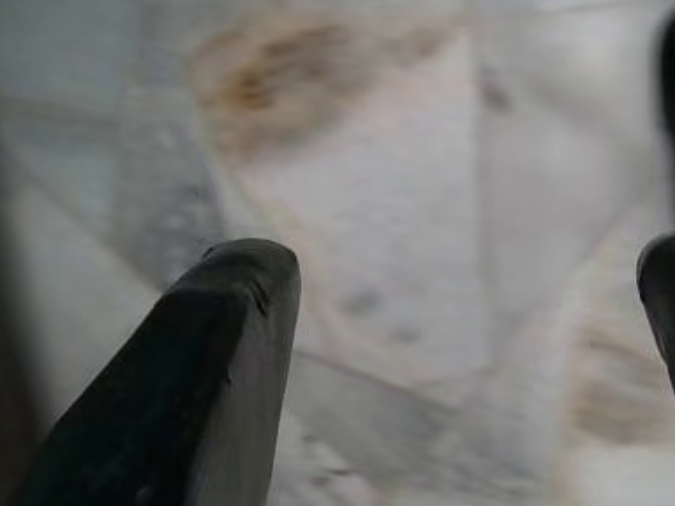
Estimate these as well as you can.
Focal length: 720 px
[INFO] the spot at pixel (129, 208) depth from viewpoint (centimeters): 72.7
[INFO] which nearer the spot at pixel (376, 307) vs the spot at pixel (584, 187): spot at pixel (584, 187)
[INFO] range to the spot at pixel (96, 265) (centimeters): 76.0
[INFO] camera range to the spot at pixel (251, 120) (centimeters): 65.9
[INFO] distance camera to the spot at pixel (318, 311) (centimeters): 68.5
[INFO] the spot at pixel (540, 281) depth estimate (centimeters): 61.0
